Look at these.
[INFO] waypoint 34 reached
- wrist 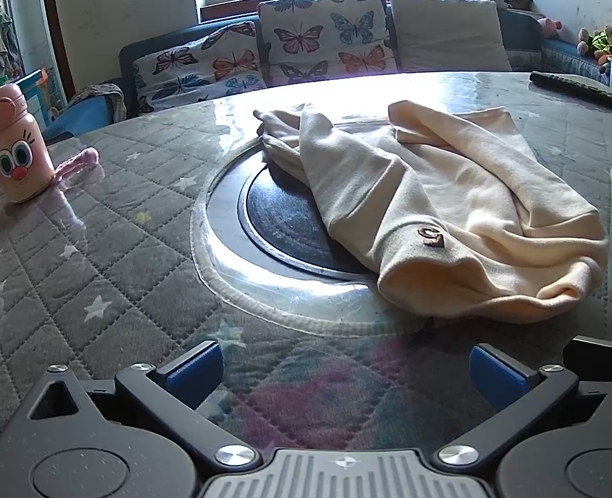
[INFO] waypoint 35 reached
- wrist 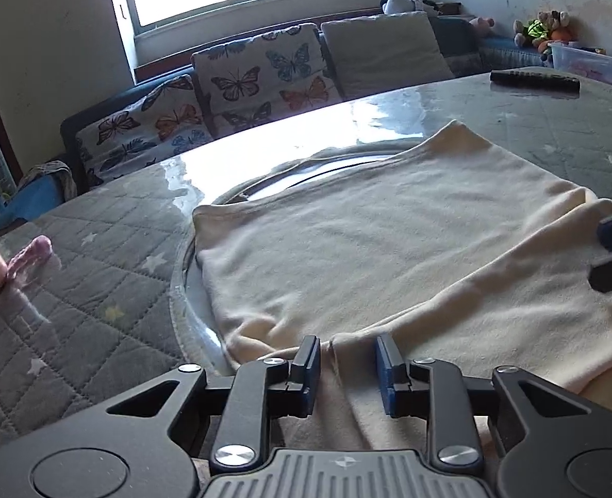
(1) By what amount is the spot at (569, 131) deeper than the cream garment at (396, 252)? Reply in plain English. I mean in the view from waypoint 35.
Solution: My estimate is 0.111 m.
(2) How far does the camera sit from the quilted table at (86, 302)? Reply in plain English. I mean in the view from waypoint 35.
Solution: About 0.283 m.
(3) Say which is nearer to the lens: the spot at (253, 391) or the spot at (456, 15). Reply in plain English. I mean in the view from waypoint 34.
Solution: The spot at (253, 391), I think.
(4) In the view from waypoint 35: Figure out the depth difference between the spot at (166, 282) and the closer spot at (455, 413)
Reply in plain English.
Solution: Around 0.208 m deeper.
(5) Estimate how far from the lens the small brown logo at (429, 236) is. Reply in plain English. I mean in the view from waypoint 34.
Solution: Close to 0.204 m.
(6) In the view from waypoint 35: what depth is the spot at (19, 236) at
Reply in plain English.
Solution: About 0.466 m.
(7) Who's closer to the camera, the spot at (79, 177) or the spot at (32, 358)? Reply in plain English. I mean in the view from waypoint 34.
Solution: The spot at (32, 358) is closer to the camera.
